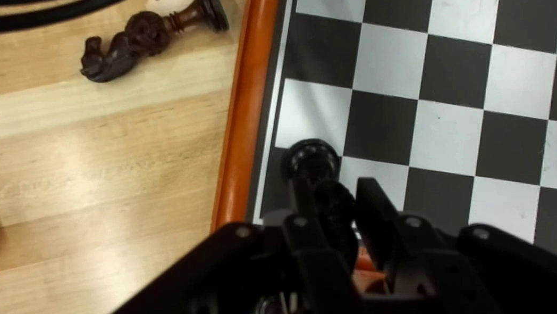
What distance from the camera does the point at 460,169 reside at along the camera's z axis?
9.19 inches

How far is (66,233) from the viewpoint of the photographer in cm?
23.7

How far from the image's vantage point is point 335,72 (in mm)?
230

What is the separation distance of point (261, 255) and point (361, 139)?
133mm

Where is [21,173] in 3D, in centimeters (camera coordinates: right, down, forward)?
(-15.9, 1.0, 23.6)

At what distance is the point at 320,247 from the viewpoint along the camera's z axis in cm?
10.5

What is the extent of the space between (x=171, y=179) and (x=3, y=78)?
0.121 m

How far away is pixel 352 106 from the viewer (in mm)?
230

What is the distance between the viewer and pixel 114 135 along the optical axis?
240 millimetres

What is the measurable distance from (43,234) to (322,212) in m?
0.186

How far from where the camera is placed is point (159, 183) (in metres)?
0.241

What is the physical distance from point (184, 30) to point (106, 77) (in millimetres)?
54

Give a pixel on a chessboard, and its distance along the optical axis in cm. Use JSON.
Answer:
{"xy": [456, 77], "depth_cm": 23.5}

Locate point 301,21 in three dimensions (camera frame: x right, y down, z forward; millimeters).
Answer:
(13, -80, 230)

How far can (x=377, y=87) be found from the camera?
0.232m
